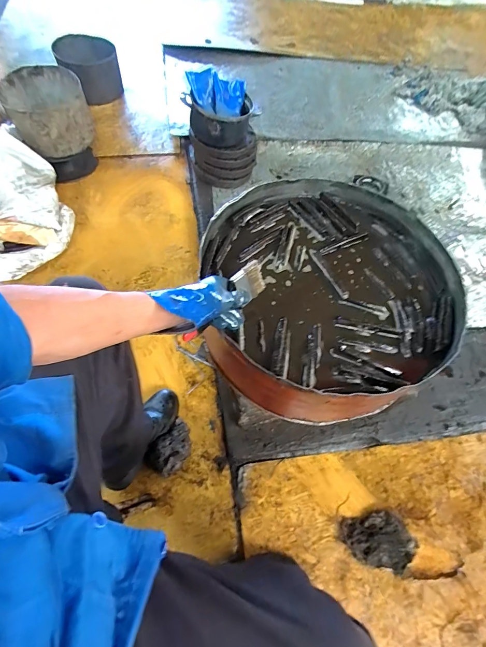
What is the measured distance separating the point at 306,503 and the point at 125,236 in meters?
1.074

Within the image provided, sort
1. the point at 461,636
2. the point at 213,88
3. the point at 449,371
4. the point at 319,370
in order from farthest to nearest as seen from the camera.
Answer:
1. the point at 213,88
2. the point at 449,371
3. the point at 461,636
4. the point at 319,370

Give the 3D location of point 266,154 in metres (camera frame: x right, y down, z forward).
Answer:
(0.101, -0.738, 1.454)

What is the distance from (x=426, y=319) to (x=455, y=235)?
0.803 metres

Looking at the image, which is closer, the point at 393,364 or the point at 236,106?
the point at 393,364

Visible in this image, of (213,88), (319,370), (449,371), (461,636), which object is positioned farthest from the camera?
(213,88)

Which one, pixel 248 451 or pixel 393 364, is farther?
pixel 248 451

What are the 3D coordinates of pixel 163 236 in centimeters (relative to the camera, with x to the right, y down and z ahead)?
(-30.1, -33.0, 126.0)

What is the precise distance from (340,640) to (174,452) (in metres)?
0.572

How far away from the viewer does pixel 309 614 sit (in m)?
0.395

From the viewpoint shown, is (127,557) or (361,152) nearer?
(127,557)

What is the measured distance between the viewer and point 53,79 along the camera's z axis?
117.0 centimetres

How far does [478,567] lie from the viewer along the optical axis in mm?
840

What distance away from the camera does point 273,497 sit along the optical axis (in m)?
0.873

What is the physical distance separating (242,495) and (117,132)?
1497 millimetres

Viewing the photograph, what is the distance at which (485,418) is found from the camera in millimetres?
995

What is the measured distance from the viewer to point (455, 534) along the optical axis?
34.23 inches

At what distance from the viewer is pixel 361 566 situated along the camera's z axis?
82.3cm

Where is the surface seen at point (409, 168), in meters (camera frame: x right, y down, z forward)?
(0.746, -0.697, 1.496)

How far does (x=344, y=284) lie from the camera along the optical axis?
0.766 metres

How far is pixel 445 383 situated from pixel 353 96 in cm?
159.3

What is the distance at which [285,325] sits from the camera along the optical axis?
0.695 meters

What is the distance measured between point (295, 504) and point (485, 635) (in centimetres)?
50.7
